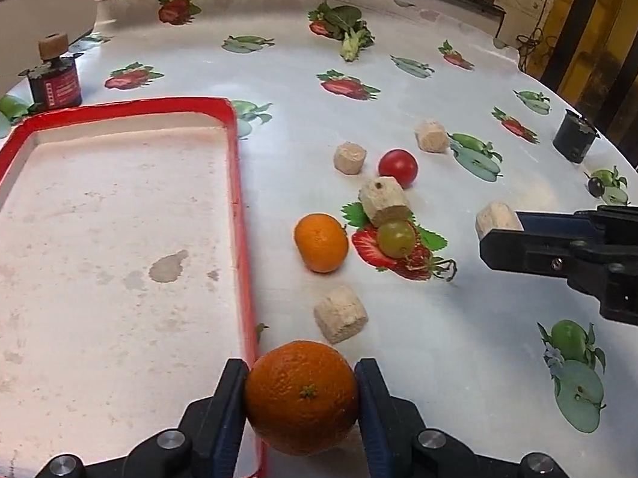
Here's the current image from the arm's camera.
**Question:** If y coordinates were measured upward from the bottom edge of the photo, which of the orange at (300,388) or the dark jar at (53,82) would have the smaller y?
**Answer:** the orange

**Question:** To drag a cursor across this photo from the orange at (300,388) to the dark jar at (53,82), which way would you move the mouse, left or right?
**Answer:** left

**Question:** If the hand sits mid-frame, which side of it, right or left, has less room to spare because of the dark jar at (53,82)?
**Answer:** left

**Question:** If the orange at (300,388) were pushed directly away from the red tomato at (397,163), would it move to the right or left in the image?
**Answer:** left

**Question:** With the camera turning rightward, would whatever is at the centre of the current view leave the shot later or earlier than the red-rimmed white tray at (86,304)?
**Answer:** later

